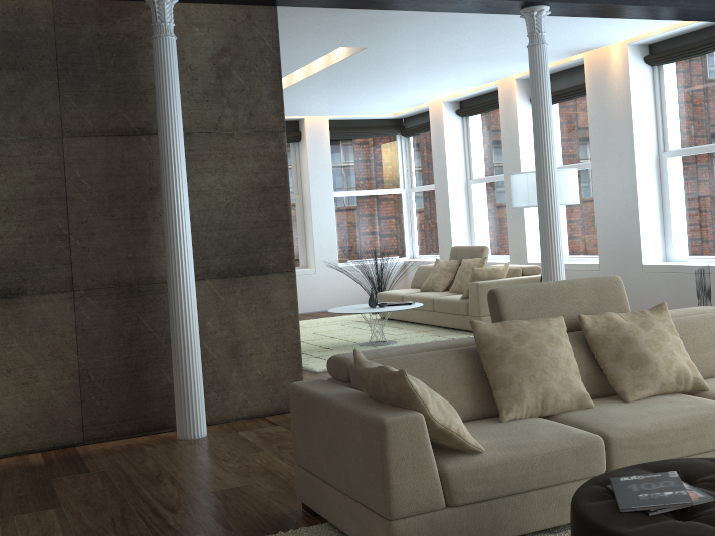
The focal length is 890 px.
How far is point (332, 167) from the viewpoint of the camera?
1422 cm

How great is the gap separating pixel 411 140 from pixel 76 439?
9.76 m

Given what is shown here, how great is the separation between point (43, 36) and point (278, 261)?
216cm

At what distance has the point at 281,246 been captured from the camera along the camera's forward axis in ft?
20.8

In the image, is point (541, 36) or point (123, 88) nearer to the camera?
point (123, 88)

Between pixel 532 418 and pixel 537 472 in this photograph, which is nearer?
pixel 537 472

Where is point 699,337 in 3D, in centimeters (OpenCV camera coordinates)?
(177, 36, 467)

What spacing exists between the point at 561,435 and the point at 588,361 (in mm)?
760

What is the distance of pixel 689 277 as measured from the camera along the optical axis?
885cm

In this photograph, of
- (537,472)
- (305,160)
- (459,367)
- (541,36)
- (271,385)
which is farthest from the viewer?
(305,160)

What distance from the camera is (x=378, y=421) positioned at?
3300 mm

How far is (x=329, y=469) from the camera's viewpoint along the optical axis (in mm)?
3761

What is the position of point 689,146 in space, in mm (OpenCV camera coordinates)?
(3414, -1257, 9172)

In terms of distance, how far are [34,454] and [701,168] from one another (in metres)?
6.81

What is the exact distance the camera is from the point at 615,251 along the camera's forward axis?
9.80 m

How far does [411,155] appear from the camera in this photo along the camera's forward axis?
1462 cm

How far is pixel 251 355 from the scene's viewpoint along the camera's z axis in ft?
20.5

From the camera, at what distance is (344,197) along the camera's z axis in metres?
14.3

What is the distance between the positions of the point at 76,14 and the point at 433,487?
4.02 m

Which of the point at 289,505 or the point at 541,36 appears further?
the point at 541,36

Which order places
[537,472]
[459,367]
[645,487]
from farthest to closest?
1. [459,367]
2. [537,472]
3. [645,487]

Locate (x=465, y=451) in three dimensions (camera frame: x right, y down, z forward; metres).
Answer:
(0.42, 0.71, 3.52)

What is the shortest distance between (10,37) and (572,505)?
14.8 ft
